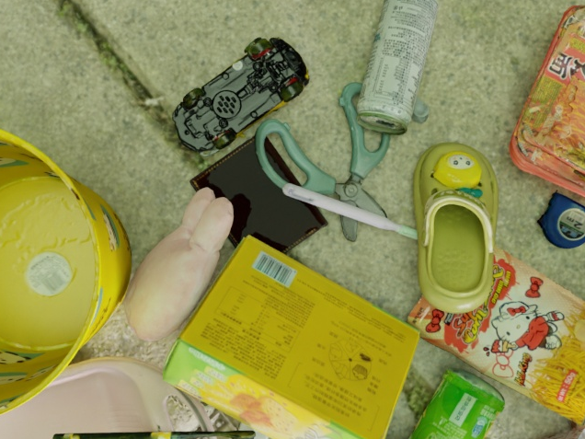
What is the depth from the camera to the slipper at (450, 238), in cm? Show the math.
Edges: (455, 142), (455, 313)
Actual size parallel to the image plane ≈ 17.4 cm
Size in pixels = 313 − 142 = 171 px
Focal length ≈ 840 px
Depth = focal length × actual size ÷ size in pixels = 840 × 17.4 ÷ 171 = 85.5 cm
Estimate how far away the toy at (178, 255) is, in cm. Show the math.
Edges: (225, 198), (136, 335)
Actual size parallel to the image plane ≈ 16.2 cm
Size in pixels = √((225 − 136)² + (335 − 198)²) = 163 px
Depth = focal length × actual size ÷ size in pixels = 840 × 16.2 ÷ 163 = 83.5 cm
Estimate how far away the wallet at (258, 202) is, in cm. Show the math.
Edges: (226, 154), (292, 248)
Actual size parallel to the image plane ≈ 12.2 cm
Size in pixels = √((292 − 226)² + (248 − 154)²) = 115 px
Depth = focal length × actual size ÷ size in pixels = 840 × 12.2 ÷ 115 = 89.1 cm
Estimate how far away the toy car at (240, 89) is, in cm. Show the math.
Edges: (178, 138), (298, 53)
Actual size parallel to the image plane ≈ 15.4 cm
Size in pixels = √((298 − 178)² + (138 − 53)²) = 147 px
Depth = focal length × actual size ÷ size in pixels = 840 × 15.4 ÷ 147 = 88.0 cm
